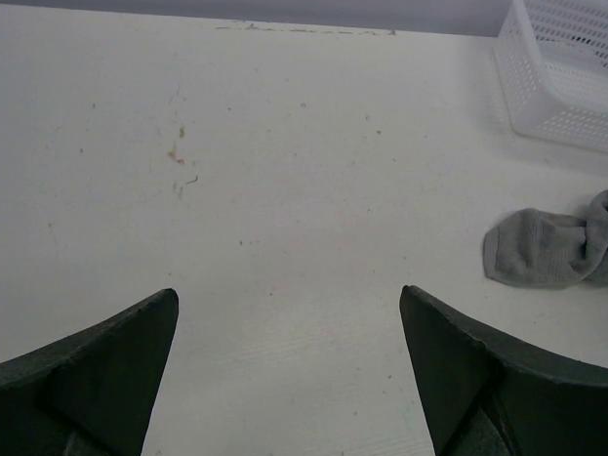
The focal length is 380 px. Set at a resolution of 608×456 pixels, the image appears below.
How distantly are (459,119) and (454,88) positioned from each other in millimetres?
64

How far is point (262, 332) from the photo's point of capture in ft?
1.215

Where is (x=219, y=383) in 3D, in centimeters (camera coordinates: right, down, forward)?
(-7.7, 14.0, 34.3)

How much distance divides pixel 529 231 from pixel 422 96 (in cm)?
25.2

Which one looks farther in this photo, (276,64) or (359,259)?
(276,64)

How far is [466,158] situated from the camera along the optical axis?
20.95 inches

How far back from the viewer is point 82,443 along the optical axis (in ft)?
0.277

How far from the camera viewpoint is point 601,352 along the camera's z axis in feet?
1.460

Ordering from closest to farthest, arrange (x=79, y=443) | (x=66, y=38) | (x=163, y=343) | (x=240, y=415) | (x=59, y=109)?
(x=79, y=443), (x=163, y=343), (x=240, y=415), (x=59, y=109), (x=66, y=38)

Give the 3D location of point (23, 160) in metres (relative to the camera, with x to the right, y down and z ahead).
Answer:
(-0.288, -0.069, 0.392)

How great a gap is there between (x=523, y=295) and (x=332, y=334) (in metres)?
0.251

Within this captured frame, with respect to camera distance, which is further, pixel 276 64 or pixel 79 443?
pixel 276 64

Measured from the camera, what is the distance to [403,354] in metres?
0.391

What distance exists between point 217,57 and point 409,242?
0.351 metres

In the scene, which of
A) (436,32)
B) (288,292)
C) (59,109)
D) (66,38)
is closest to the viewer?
(288,292)

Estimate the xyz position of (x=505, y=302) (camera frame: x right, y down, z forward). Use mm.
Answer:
(240, 88, 446)

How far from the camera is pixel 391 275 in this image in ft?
1.403

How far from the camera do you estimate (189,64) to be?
0.496 metres

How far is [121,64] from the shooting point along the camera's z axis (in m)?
0.471

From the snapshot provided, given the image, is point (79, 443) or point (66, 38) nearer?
point (79, 443)

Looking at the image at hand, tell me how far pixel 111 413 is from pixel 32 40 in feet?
1.742

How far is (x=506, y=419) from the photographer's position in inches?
2.83

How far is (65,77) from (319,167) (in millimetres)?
316
